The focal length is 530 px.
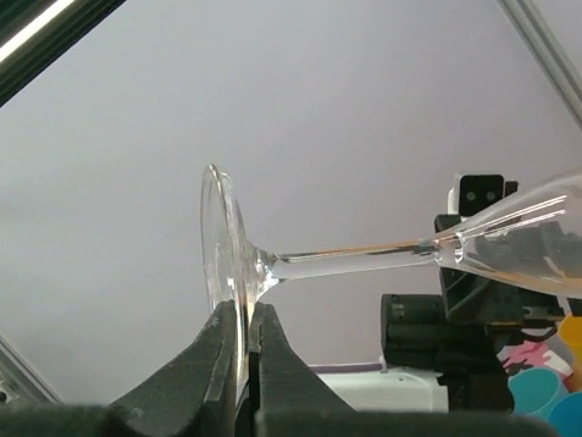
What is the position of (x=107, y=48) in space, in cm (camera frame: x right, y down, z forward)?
(-28.6, -26.4, 81.6)

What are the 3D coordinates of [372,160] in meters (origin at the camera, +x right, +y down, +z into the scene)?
(0.135, -0.095, 0.888)

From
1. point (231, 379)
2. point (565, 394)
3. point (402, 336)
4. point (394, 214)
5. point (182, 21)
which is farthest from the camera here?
point (394, 214)

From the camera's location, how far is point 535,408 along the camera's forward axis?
0.70 metres

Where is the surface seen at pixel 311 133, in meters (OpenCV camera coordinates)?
(0.033, -0.138, 0.871)

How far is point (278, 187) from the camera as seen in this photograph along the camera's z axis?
2.871 ft

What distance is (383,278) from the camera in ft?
3.00

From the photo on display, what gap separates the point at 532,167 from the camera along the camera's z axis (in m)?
0.92

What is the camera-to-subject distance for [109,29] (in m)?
0.81

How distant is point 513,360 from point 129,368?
0.67 m

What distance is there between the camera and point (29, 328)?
0.85 metres

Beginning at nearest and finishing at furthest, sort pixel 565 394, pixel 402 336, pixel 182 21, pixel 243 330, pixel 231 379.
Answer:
pixel 231 379
pixel 243 330
pixel 402 336
pixel 565 394
pixel 182 21

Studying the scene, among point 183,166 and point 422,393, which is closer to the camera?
point 422,393

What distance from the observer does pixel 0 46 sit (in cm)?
294.9

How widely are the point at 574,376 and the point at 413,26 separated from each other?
0.64 meters

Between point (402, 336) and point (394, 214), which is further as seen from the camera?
point (394, 214)

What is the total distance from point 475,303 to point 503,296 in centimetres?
2.7

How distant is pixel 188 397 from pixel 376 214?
33.04 inches

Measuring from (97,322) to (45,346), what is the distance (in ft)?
0.32

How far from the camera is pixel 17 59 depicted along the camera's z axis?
312.8 cm

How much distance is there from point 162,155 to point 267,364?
79.0cm

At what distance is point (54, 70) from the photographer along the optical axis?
0.81m

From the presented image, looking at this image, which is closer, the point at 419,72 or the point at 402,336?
the point at 402,336
